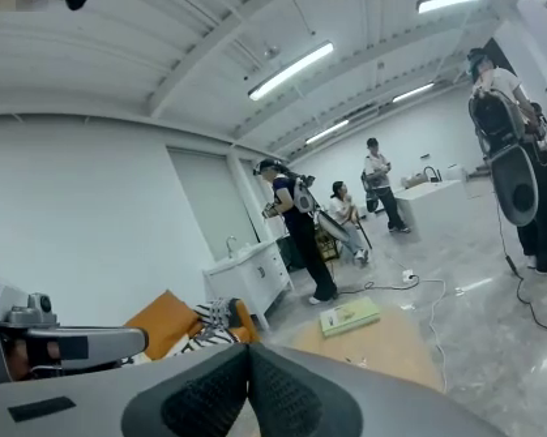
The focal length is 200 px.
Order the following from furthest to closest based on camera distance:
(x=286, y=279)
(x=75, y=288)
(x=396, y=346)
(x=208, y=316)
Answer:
(x=286, y=279) > (x=208, y=316) > (x=75, y=288) > (x=396, y=346)

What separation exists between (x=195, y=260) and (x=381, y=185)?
3190 millimetres

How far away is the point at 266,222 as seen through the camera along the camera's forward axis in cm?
395.2

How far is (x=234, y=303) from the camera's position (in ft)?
4.50

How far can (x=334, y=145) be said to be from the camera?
5.23 m

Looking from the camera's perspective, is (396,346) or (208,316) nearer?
(396,346)

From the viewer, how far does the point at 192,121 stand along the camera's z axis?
2.78 meters

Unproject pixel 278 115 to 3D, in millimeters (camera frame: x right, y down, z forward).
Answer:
(139, -2135, 3920)

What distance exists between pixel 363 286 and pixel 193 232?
2.00 metres

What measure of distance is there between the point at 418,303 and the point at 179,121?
338.6cm

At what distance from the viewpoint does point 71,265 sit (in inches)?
37.75

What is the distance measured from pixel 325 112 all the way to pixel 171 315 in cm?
523.5

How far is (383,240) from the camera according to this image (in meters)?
3.12

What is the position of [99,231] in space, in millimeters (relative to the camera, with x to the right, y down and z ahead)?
(-1406, 69, 1248)

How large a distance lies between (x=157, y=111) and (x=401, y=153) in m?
5.69

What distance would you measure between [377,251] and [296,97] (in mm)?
2862

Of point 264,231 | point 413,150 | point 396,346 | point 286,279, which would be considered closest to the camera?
point 396,346

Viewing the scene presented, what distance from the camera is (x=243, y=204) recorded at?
3.84 m

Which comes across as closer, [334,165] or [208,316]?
[208,316]

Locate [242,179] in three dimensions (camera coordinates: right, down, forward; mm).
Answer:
(-610, -786, 3871)

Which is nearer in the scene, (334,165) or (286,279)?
(286,279)

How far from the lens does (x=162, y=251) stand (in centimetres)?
171.7

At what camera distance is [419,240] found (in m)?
2.44
